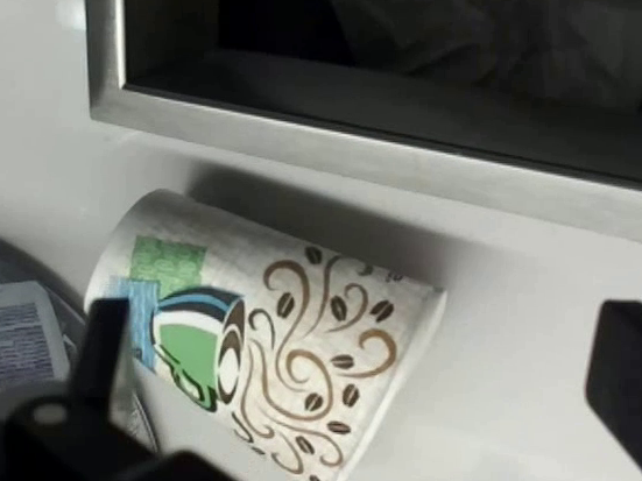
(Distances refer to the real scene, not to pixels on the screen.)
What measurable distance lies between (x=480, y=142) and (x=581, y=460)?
12.2 centimetres

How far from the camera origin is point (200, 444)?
40.6 cm

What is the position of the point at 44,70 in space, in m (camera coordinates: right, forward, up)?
(-0.119, 0.356, 0.074)

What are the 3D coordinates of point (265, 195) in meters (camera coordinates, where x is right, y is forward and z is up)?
(-0.022, 0.335, 0.018)

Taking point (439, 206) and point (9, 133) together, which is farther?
point (9, 133)

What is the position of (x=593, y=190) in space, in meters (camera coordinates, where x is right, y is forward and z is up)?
(0.083, 0.281, 0.016)

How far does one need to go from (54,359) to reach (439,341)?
168mm

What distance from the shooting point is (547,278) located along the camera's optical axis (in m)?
0.303

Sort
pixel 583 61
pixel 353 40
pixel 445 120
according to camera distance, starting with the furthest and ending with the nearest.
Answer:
pixel 353 40 > pixel 583 61 > pixel 445 120

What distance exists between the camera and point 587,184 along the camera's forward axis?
0.281m

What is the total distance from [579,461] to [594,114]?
0.419 ft

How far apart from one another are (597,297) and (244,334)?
11.7cm

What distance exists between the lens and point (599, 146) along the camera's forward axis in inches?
12.05

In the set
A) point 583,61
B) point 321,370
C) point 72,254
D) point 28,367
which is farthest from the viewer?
point 583,61

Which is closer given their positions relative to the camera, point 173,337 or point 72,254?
point 173,337

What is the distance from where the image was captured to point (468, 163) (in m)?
0.293

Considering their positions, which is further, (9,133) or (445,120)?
(9,133)

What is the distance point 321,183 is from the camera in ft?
1.058

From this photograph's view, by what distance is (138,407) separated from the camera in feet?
1.302

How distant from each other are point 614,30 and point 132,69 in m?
0.241

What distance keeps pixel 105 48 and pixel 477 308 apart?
0.175m

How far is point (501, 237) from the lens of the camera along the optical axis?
303 mm

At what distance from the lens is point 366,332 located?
0.929 feet
